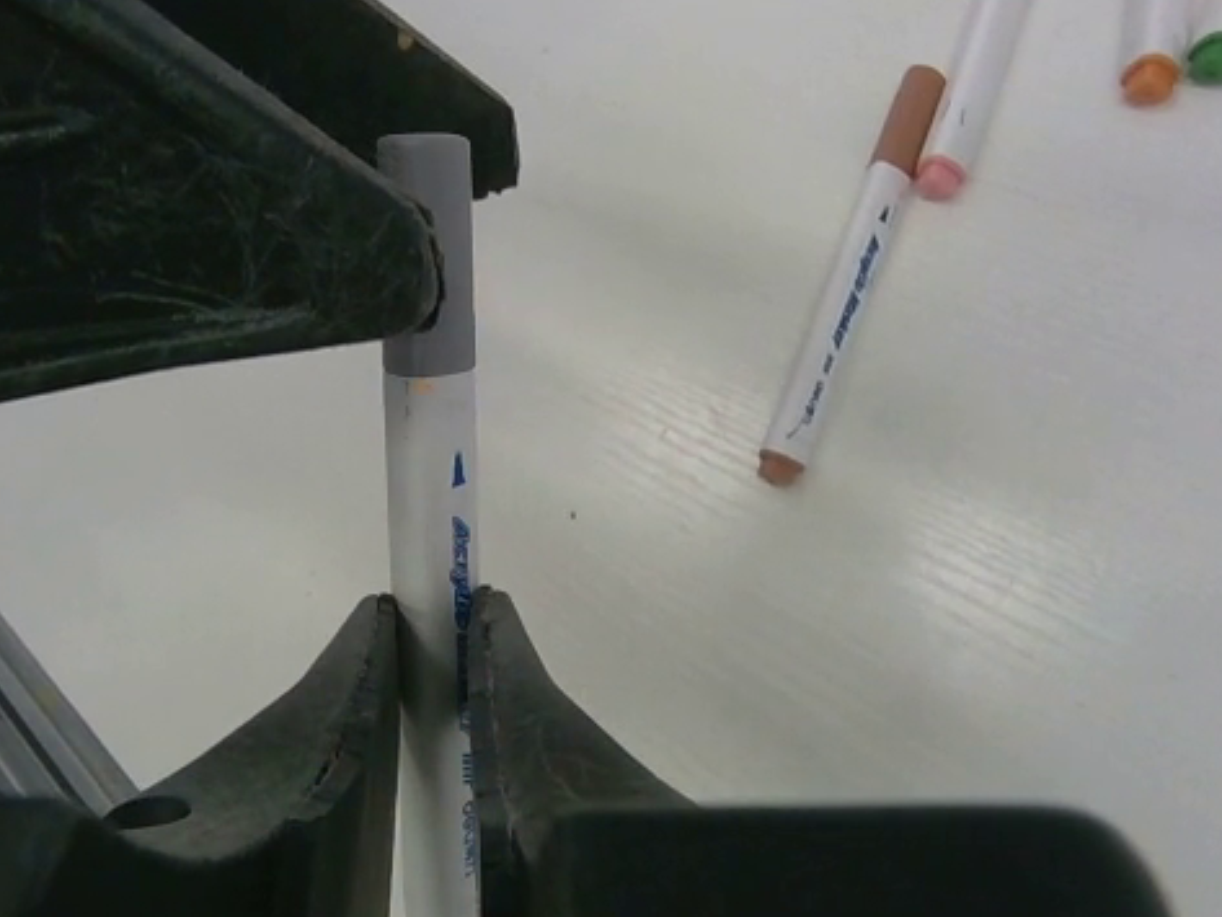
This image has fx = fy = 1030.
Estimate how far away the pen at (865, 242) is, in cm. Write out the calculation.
True span ~ 12.1 cm
Edges: (773, 485), (930, 72)
Apparent span = sqrt((930 - 773)**2 + (485 - 72)**2) = 442 px
Distance from the camera = focal length * true span / apparent span = 1030 * 12.1 / 442 = 28.2 cm
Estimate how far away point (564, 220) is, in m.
0.341
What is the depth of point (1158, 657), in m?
0.222
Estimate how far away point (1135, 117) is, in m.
0.251
